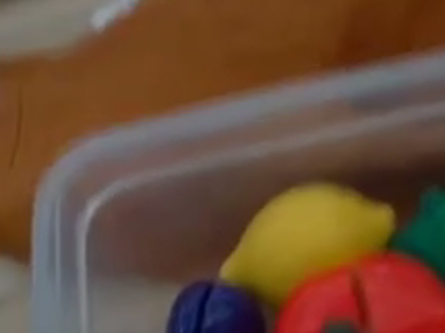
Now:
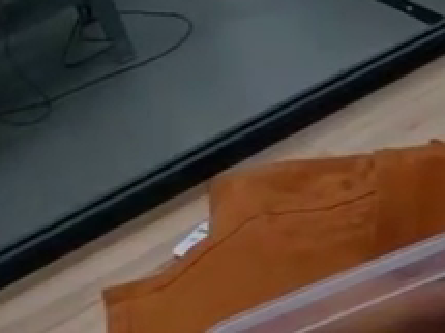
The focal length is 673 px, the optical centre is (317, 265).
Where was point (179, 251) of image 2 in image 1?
[97, 20]
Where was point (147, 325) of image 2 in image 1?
[40, 117]
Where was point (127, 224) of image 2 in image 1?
out of view
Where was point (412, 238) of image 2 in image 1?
[391, 55]
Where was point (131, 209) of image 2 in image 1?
out of view
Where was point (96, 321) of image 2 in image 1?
out of view
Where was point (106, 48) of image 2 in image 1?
out of view
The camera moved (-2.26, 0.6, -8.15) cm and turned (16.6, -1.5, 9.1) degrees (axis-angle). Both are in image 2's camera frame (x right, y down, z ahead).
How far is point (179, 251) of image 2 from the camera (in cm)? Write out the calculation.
Match in image 1: (97, 20)
Lens distortion: small
Without the rotation = (97, 20) rotated by (-16.6, 1.5, -9.1) degrees = (108, 259)
Disparity in x = 108 − 179 = -71 px
Pixels from centre = 108 − 317 = -209 px
Depth = (focal length × move right − pixels from centre × move ahead) ÷ disparity = (673 × (-2.26) − (-209) × (-8.15)) ÷ (-71) = (-1520.98 − 1703.35) ÷ (-71) = -3224.33 ÷ (-71) = 45.4 cm
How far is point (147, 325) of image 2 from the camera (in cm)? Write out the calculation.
Match in image 1: (40, 117)
Lens distortion: small
Without the rotation = (40, 117) rotated by (-16.6, 1.5, -9.1) degrees = (59, 357)
Disparity in x = 59 − 147 = -88 px
Pixels from centre = 59 − 317 = -258 px
Depth = (focal length × move right − pixels from centre × move ahead) ÷ disparity = (673 × (-2.26) − (-258) × (-8.15)) ÷ (-88) = (-1520.98 − 2102.7) ÷ (-88) = -3623.68 ÷ (-88) = 41.2 cm
